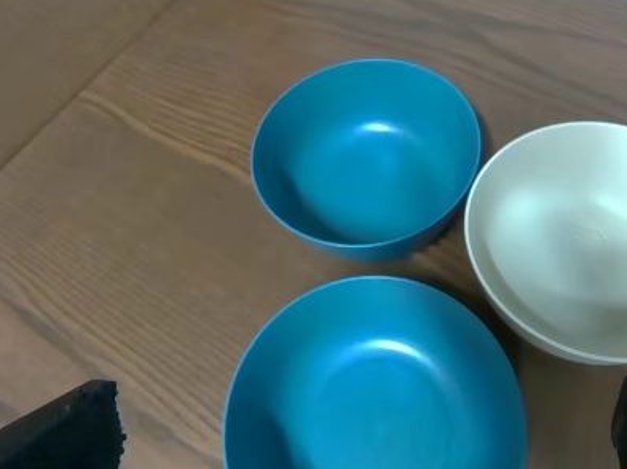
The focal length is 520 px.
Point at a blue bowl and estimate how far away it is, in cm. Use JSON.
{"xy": [375, 421], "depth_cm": 34.2}
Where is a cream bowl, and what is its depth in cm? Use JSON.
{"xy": [610, 246], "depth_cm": 38.2}
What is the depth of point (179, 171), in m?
0.471
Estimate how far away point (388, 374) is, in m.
0.356
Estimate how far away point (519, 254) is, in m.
0.389
